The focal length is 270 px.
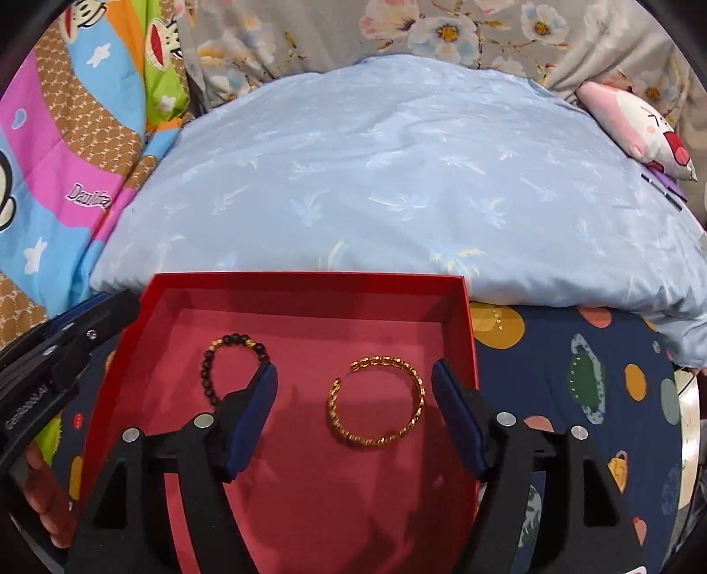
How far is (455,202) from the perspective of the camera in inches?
8.48

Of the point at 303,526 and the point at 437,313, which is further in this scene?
the point at 437,313

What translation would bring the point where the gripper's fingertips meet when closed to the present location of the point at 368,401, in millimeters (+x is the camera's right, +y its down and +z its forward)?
(7, 28, 31)

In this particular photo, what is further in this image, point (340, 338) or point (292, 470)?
point (340, 338)

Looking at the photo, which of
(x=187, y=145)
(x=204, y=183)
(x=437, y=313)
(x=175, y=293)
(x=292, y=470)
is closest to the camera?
(x=292, y=470)

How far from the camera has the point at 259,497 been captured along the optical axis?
127 millimetres

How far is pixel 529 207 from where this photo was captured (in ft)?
0.686

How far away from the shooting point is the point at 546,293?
0.551ft

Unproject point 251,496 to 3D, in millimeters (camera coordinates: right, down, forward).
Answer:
(-64, 124, 127)

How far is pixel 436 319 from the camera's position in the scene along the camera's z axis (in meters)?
0.182

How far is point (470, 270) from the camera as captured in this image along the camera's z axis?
172 millimetres

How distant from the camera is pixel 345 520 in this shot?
0.385 feet

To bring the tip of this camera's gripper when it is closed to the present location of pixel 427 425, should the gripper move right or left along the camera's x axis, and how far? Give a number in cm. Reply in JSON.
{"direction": "right", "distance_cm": 4.2}

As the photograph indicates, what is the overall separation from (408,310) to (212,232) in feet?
0.621

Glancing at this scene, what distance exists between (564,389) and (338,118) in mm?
467

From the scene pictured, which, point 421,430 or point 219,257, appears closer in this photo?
point 421,430

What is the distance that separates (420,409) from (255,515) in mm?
124

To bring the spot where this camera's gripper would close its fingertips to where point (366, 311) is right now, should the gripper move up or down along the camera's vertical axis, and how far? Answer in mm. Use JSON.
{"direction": "up", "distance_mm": 27}

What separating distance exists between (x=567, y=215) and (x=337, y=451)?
0.287 metres

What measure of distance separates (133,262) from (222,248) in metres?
0.126

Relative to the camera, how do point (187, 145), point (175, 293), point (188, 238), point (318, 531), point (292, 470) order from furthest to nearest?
point (187, 145)
point (188, 238)
point (175, 293)
point (292, 470)
point (318, 531)

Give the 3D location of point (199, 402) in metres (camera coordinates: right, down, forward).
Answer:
(-0.114, 0.078, 0.167)

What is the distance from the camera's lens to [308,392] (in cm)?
16.9

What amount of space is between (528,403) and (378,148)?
298 mm

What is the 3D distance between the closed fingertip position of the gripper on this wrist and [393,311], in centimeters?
6.4

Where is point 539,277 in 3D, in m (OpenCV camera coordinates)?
(0.133, -0.015, 0.166)

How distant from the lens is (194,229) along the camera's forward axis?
0.769 feet
